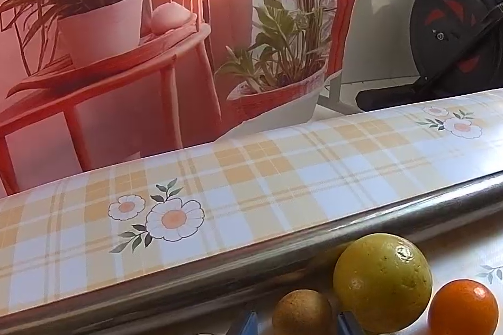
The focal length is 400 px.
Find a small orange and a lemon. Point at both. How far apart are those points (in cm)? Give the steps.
Small orange: pixel (465, 308), depth ~ 16.8 cm
Lemon: pixel (382, 274), depth ~ 16.8 cm
Offset across the image ~ 4.4 cm
Depth offset = 16.8 - 16.8 = 0.0 cm
Straight-line distance = sqrt(offset across the image**2 + depth offset**2) = sqrt(4.4**2 + 0.0**2) = 4.4 cm
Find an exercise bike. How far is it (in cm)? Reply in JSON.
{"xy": [470, 12], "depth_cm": 96.9}
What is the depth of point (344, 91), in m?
1.329
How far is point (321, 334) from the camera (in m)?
0.178
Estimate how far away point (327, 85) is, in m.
1.121
